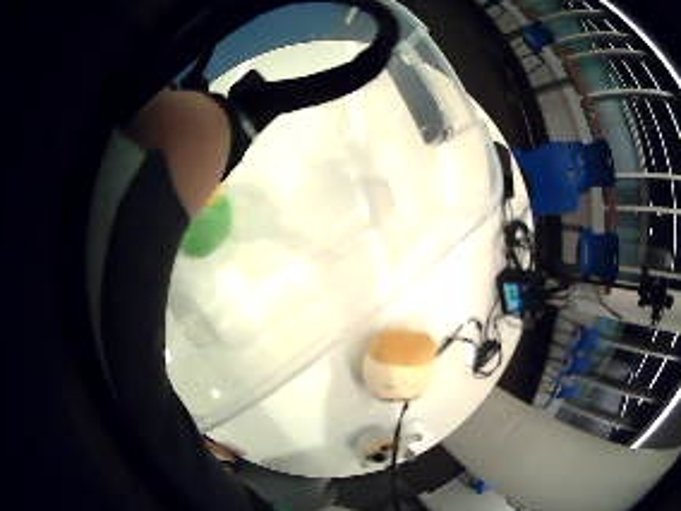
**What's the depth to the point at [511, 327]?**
38.5 cm.

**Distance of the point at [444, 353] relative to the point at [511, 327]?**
27.3 cm.

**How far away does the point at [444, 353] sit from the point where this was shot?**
33.6 cm.

